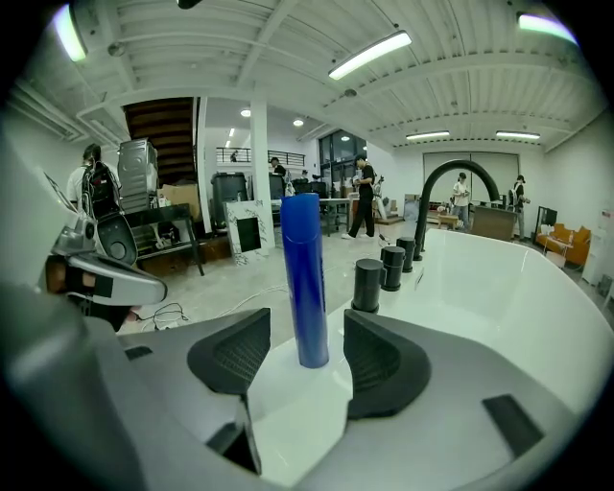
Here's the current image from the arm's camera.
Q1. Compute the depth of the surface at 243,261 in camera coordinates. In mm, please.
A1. 1741

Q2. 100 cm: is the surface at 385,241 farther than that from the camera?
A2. Yes

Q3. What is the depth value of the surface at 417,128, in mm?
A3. 2868

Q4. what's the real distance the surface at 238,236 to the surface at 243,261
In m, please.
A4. 0.324

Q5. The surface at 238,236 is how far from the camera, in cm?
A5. 166.1

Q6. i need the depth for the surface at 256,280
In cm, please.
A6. 140.5

